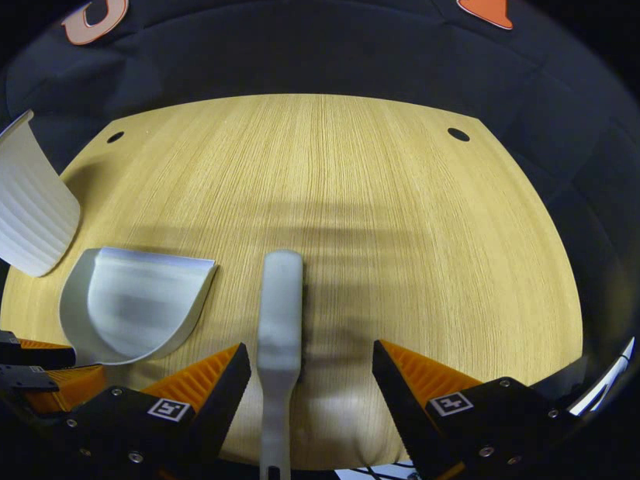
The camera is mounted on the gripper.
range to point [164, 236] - 257 mm
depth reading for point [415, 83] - 433 mm
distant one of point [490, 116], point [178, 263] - point [490, 116]
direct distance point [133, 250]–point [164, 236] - 49 mm
